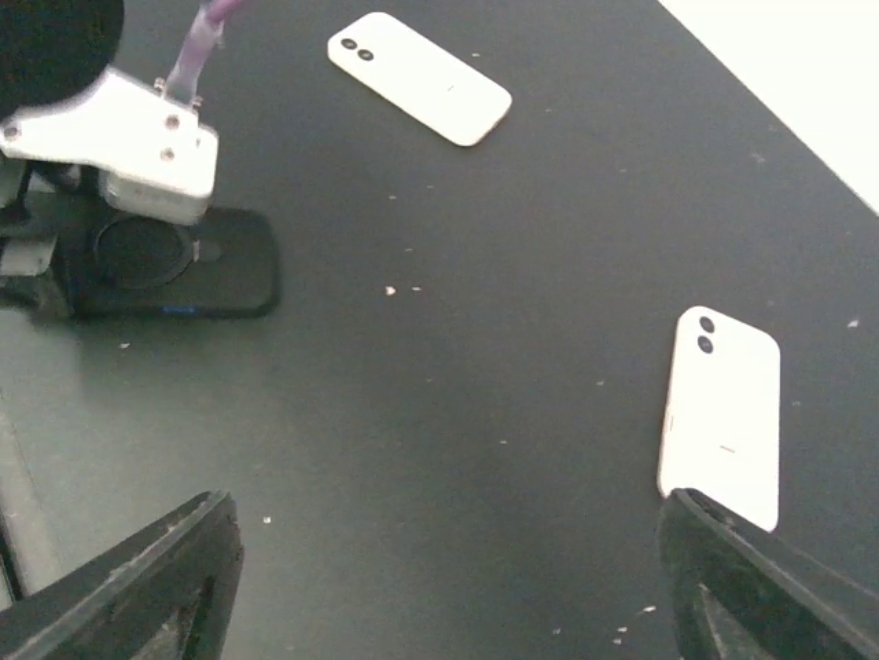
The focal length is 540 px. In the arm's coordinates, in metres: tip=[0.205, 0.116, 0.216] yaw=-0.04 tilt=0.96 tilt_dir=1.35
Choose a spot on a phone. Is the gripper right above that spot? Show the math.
Phone: pixel (398, 62)
Spot straight below the gripper: (346, 580)
Offset right in the picture ≈ 0.010 m
Offset up in the picture ≈ 0.392 m
Picture right, in the arm's axes = (cos(yaw), sin(yaw)) = (cos(-0.04), sin(-0.04)) = (0.999, -0.040)
Picture up, in the arm's axes = (-sin(yaw), cos(yaw)) = (0.040, 0.999)
Move = offset right * picture right + offset up * picture up = 0.010 * (0.999, -0.040) + 0.392 * (0.040, 0.999) = (0.026, 0.391) m
New position = tip + move = (0.205, 0.116) + (0.026, 0.391) = (0.231, 0.507) m
Length of the move = sqrt(0.026^2 + 0.391^2) = 0.392 m
Lined up (within 0.02 m)? 0.392 >= 0.02, so no
